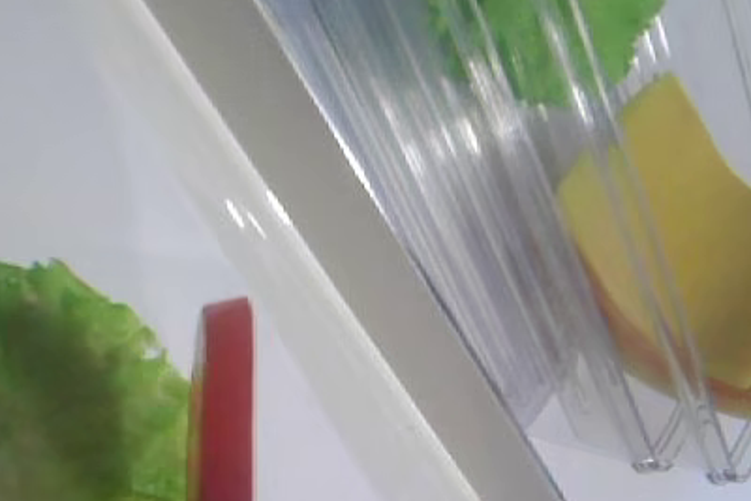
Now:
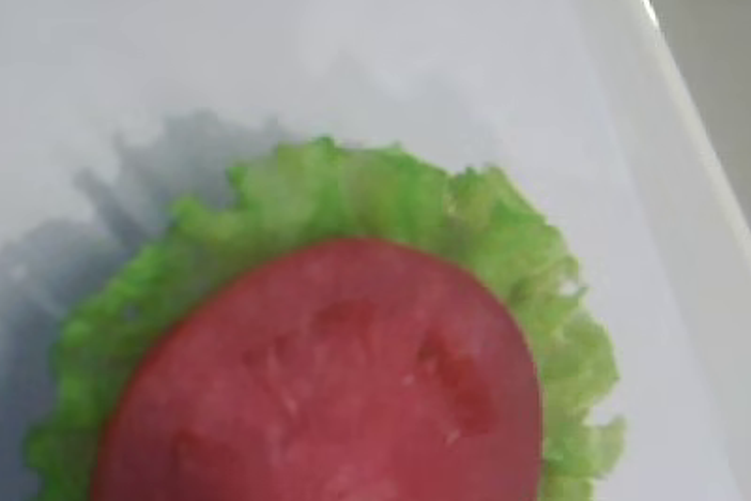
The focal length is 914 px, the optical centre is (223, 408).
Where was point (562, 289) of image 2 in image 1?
[146, 355]
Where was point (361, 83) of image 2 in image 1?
out of view
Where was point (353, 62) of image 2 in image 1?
out of view
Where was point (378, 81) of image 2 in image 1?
out of view
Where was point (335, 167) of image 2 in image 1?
out of view
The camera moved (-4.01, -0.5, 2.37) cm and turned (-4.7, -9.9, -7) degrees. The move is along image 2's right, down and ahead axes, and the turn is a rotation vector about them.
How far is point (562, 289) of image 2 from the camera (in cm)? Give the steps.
Match in image 1: (146, 355)
Lens distortion: small
Without the rotation = (146, 355) rotated by (4.7, 9.9, 7) degrees = (316, 280)
Parallax in x = 316 - 562 = -246 px
Pixels from centre = 316 - 223 = 93 px
Depth = (focal length × move right - pixels from centre × move ahead) / parallax = (914 × (-4.01) - 93 × 2.37) / (-246) = (-3665.14 - 220.41) / (-246) = -3885.55 / (-246) = 15.8 cm
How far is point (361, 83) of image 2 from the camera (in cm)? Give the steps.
Match in image 1: out of view, so can't triangulate
Depth by eye ≈ 16.3 cm
